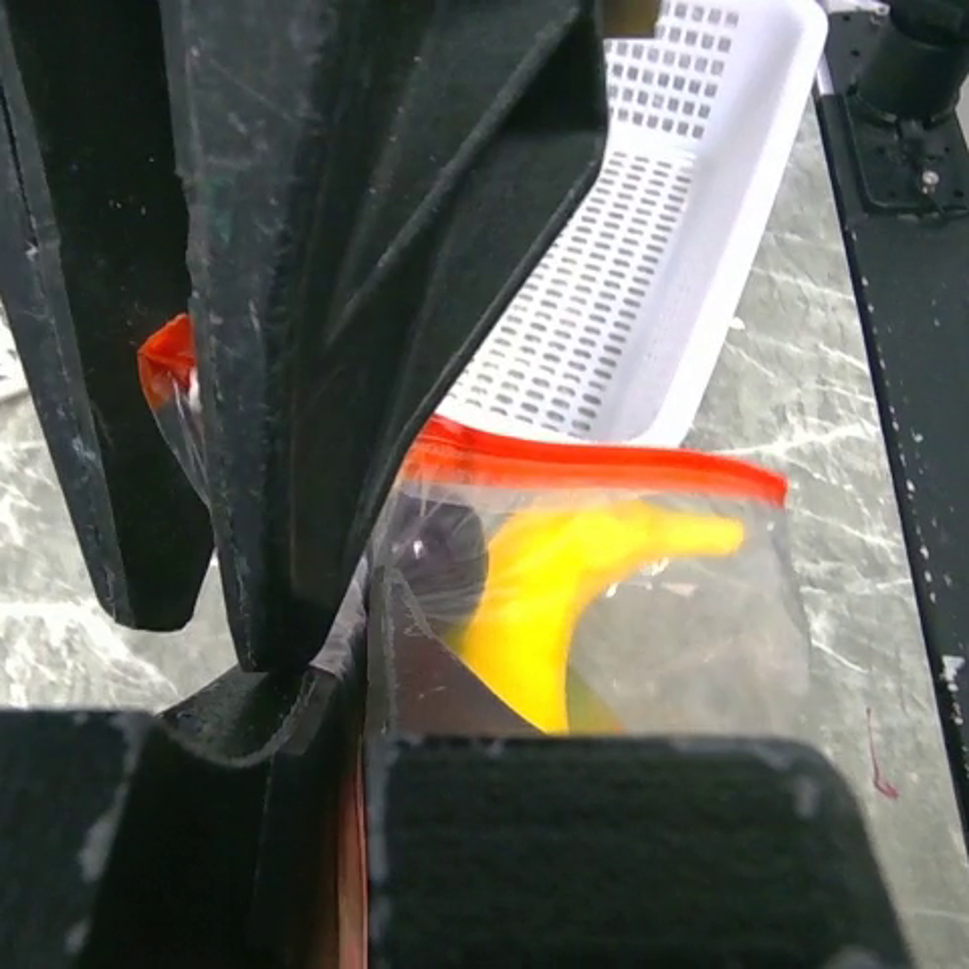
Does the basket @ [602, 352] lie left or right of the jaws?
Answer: right
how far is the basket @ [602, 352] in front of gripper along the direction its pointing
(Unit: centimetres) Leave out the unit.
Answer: 28.7
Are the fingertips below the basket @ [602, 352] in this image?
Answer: yes
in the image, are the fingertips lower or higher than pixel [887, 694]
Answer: higher
